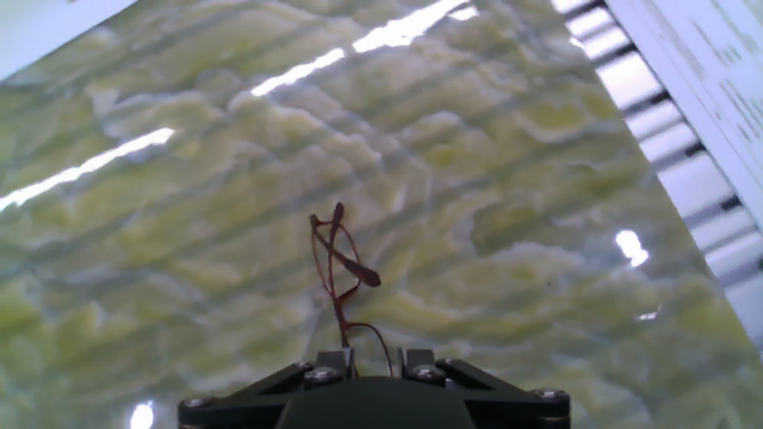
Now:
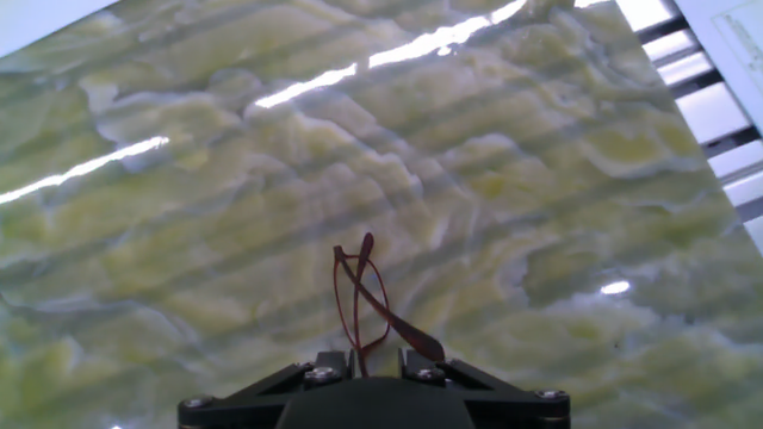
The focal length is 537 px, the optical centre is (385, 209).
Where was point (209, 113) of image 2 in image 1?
[198, 109]
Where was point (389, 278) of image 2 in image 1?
[359, 240]
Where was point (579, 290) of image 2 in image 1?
[519, 240]
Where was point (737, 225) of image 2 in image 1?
[652, 177]
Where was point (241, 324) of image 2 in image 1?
[237, 285]
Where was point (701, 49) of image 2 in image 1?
[618, 25]
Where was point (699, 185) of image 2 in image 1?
[619, 144]
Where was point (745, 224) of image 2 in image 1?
[659, 175]
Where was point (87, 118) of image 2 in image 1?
[94, 120]
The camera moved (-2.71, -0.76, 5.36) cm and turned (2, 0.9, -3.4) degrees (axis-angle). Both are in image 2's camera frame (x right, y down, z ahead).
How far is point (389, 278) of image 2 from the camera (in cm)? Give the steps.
Match in image 1: (359, 240)
Lens distortion: small
Without the rotation = (359, 240) rotated by (-2, -0.9, 3.4) degrees = (348, 257)
Parallax in x = 348 - 389 = -41 px
Pixels from centre = 348 - 385 = -37 px
Depth = (focal length * move right - pixels from centre * move ahead) / parallax = (537 * (-2.71) - (-37) * 5.36) / (-41) = (-1455.27 - (-198.32)) / (-41) = -1256.95 / (-41) = 30.7 cm
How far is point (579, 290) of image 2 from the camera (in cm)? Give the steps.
Match in image 1: (519, 240)
Lens distortion: small
Without the rotation = (519, 240) rotated by (-2, -0.9, 3.4) degrees = (508, 266)
Parallax in x = 508 - 579 = -71 px
Pixels from centre = 508 - 385 = 123 px
Depth = (focal length * move right - pixels from centre * move ahead) / parallax = (537 * (-2.71) - 123 * 5.36) / (-71) = (-1455.27 - 659.28) / (-71) = -2114.55 / (-71) = 29.8 cm
